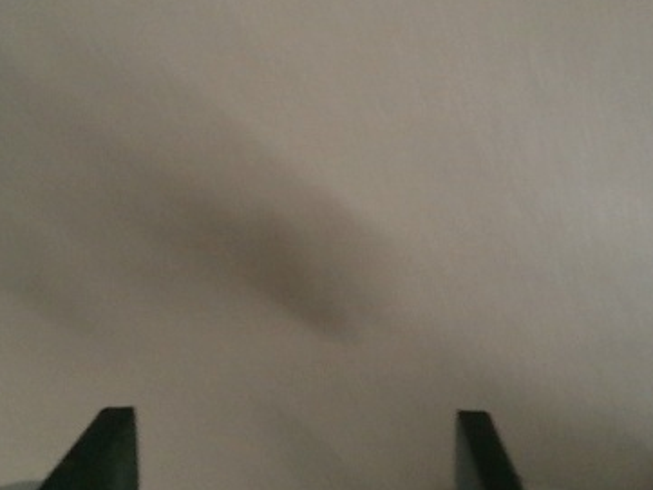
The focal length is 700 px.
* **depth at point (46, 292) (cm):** 21.1
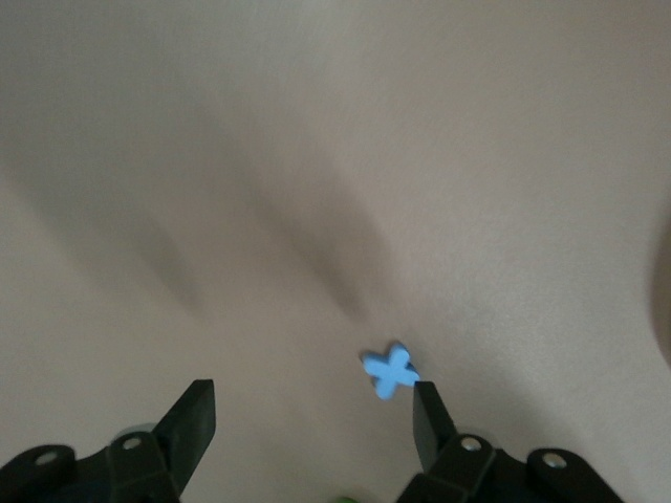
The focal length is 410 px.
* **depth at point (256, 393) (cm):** 22.2
